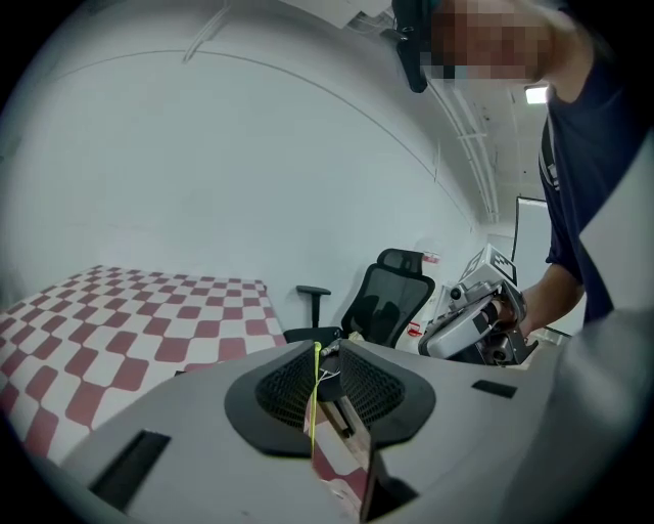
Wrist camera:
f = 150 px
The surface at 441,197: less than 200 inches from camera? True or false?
true
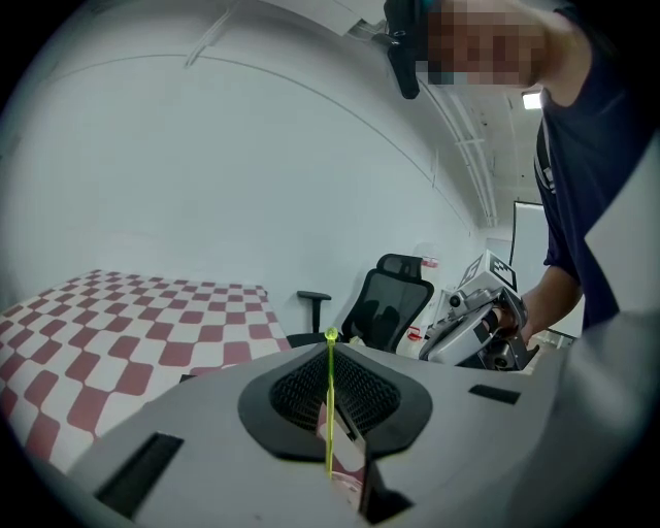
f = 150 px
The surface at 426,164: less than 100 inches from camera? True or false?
true
